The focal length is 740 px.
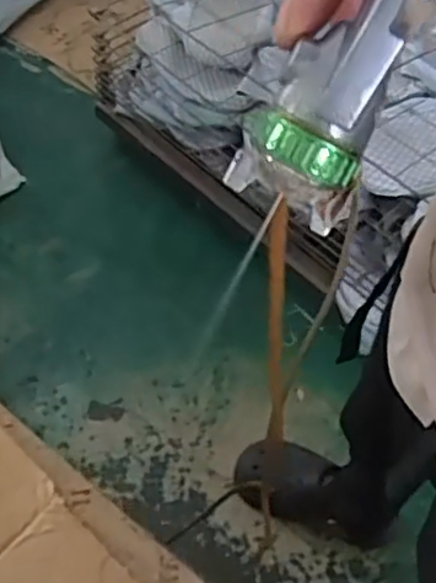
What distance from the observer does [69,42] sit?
200.3 cm

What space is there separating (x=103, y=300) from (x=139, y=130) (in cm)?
39.0

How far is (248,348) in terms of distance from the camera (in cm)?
155.9

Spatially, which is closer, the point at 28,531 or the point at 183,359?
the point at 28,531

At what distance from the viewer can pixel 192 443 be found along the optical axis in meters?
1.463

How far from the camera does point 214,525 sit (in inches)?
54.59

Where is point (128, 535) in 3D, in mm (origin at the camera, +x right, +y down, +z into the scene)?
(-73, 192, 651)

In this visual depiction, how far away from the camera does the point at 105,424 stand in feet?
4.848

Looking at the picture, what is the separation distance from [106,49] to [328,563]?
1.126 meters

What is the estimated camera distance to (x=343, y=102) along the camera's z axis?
0.184m

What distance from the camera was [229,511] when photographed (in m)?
1.389

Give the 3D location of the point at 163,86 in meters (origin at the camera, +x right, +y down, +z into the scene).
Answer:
(-0.115, -0.436, 1.526)

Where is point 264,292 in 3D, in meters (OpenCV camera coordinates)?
(0.098, -0.006, 1.572)

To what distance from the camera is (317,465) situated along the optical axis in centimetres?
134.5

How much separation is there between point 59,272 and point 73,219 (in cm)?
13.5

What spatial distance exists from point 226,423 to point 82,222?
57.3 cm

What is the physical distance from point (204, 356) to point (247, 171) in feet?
1.262

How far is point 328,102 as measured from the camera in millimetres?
186

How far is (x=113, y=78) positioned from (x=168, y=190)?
301 millimetres
